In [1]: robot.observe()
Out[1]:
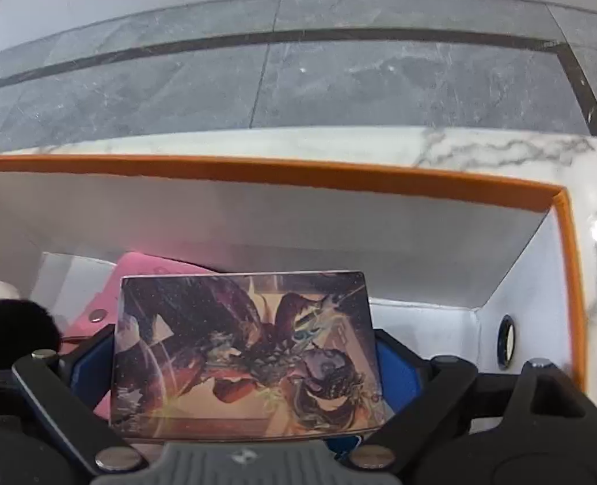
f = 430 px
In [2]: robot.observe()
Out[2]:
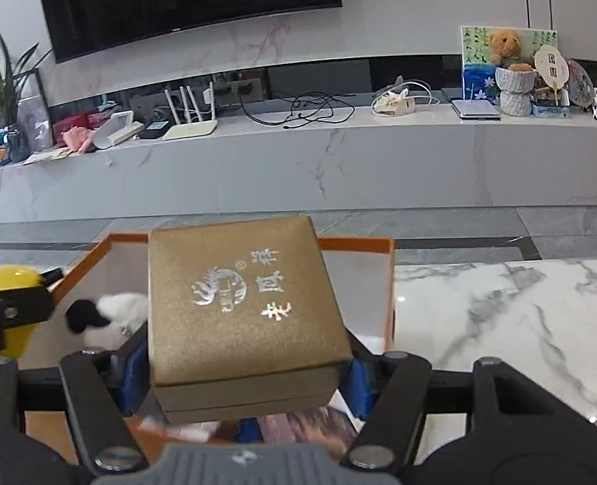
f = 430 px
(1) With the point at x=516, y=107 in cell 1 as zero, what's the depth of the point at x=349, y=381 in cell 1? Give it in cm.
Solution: about -68.4 centimetres
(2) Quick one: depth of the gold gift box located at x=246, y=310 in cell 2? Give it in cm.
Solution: about 11.3 centimetres
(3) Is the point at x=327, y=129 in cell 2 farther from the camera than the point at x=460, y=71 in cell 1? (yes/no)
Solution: yes
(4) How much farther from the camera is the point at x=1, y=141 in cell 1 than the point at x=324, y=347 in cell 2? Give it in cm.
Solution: 89.9 centimetres
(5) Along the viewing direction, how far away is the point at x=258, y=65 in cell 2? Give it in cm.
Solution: about 154.6 centimetres
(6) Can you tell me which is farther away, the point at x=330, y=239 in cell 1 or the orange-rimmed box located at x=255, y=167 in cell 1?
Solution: the point at x=330, y=239 in cell 1
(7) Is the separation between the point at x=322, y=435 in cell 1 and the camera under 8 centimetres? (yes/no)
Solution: no
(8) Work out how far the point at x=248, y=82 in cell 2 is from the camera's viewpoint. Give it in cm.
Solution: about 157.0 centimetres
